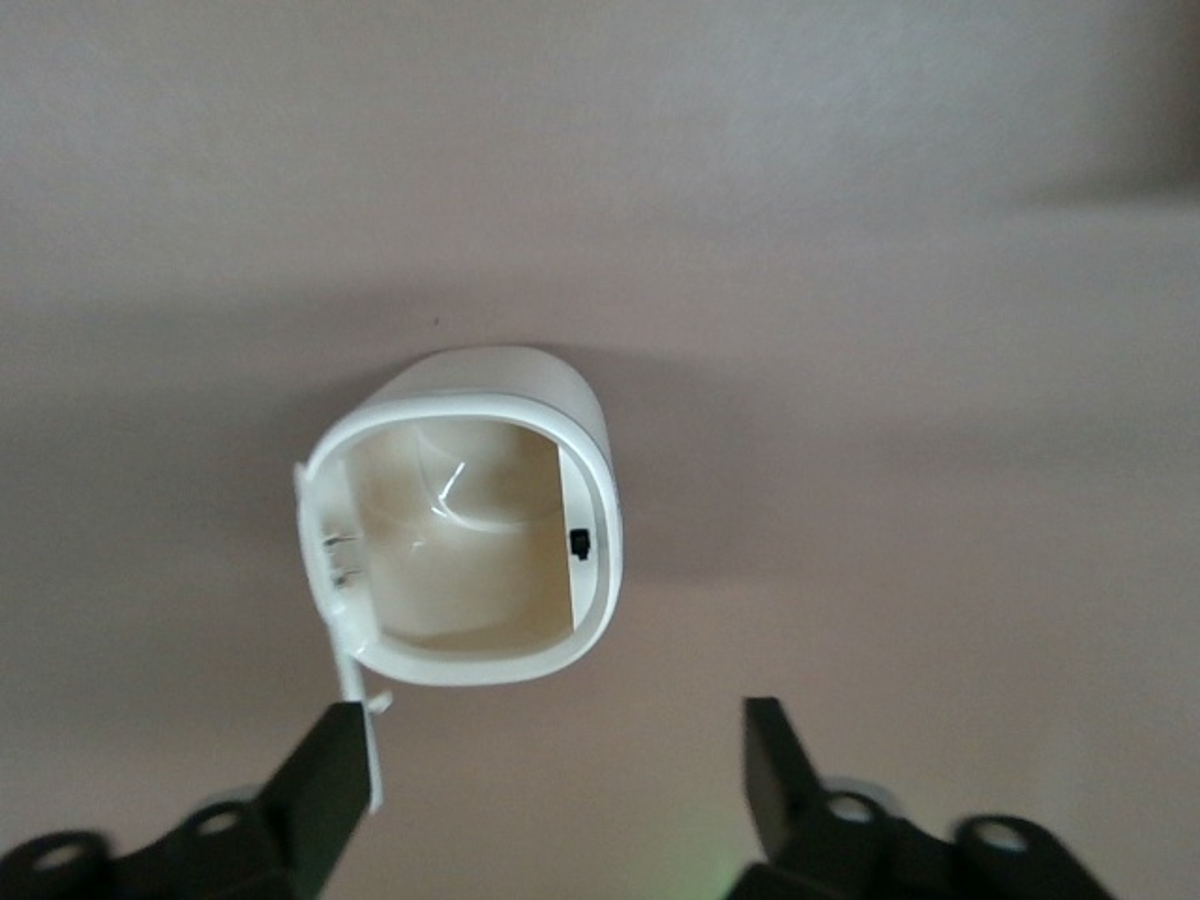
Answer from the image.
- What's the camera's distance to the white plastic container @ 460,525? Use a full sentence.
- The white plastic container @ 460,525 appears at a camera distance of 39.0 cm.
